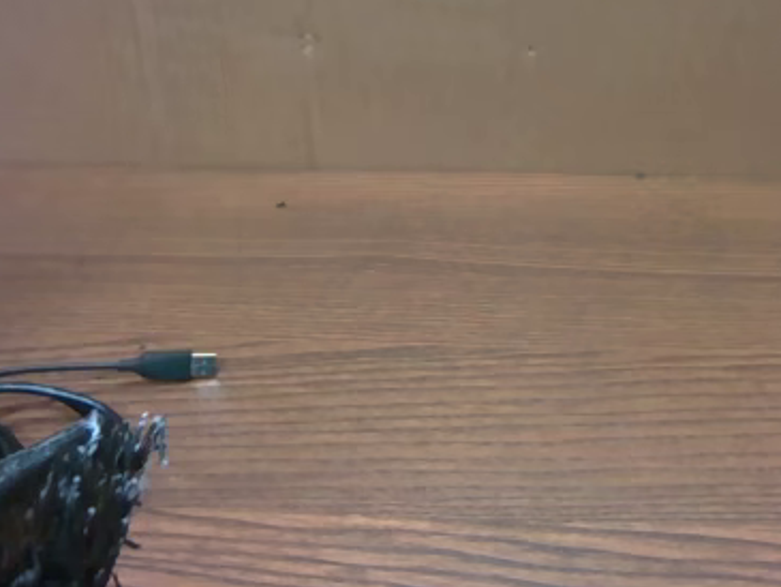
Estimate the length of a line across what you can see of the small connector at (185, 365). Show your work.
Actual span ≈ 5.1 cm
Edge pixels: (127, 365), (217, 365)
Span in pixels = 217 − 127 = 90 px
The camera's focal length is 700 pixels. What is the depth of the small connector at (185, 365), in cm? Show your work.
Distance from the camera = focal length × actual span / span in pixels = 700 × 5.1 / 90 = 39.7 cm
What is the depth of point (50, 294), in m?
0.46
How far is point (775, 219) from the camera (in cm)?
55.7
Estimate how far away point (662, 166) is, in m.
0.63
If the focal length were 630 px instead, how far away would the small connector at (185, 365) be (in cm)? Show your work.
Distance from the camera = focal length × actual span / span in pixels = 630 × 5.1 / 90 = 35.7 cm
